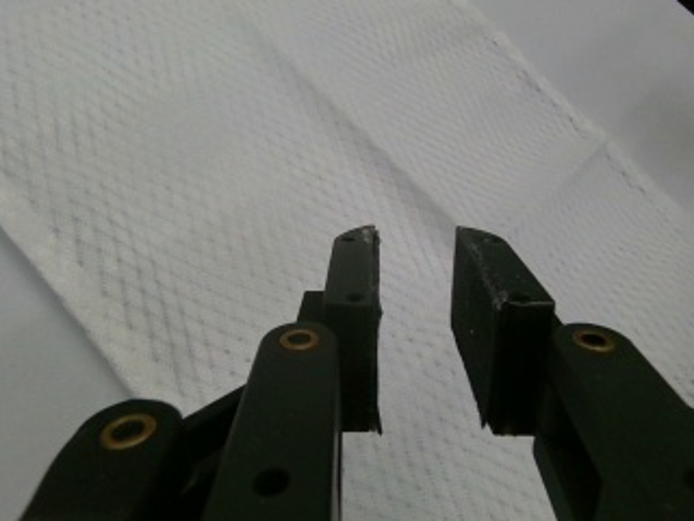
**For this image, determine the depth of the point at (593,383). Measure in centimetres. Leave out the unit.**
6.3

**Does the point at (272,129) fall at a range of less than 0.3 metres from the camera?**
yes

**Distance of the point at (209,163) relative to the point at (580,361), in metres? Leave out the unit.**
0.163

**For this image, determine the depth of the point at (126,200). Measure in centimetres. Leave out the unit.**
17.6

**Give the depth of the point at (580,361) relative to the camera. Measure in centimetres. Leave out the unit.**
6.8

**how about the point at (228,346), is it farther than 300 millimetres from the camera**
no

